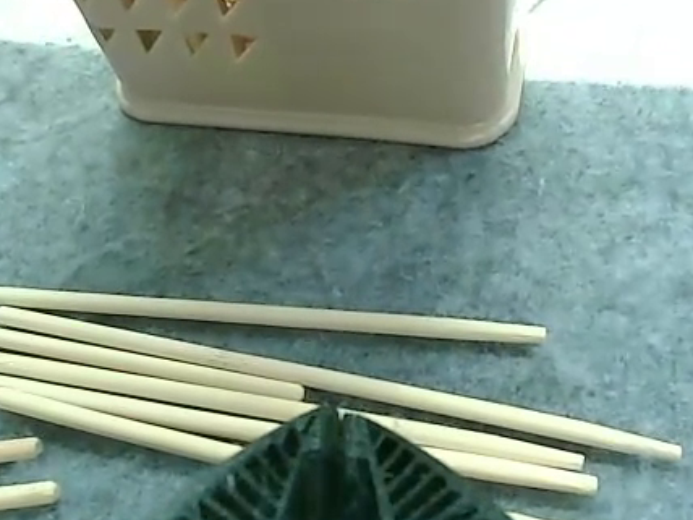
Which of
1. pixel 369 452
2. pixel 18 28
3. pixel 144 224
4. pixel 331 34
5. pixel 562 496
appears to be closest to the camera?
pixel 369 452

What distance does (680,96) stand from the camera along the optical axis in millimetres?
239

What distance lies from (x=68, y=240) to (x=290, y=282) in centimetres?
7.5

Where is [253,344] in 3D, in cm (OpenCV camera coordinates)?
(-2.6, 2.4, 20.7)

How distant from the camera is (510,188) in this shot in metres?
0.226

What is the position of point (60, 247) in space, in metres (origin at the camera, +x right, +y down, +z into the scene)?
(-0.090, -0.004, 0.237)

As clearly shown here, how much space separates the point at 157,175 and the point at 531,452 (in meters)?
0.151

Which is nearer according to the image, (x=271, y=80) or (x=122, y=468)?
(x=122, y=468)

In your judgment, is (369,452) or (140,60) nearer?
(369,452)

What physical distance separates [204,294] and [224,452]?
5.3 centimetres

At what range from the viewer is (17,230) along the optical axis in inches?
9.59

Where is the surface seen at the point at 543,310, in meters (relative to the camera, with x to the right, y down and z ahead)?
(0.055, 0.014, 0.200)

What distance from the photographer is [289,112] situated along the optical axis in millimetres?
248

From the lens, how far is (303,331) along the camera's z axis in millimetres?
207

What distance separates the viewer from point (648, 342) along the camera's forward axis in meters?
0.190

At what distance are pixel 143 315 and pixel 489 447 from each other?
10.5 centimetres

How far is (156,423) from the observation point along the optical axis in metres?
0.193

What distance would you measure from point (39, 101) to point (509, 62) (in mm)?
171

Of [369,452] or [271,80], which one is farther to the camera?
[271,80]

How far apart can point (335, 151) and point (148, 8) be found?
70 millimetres

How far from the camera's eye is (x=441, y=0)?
19.8 centimetres

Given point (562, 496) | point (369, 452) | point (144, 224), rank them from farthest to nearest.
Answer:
point (144, 224) → point (562, 496) → point (369, 452)

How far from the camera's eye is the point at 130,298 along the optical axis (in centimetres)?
21.5
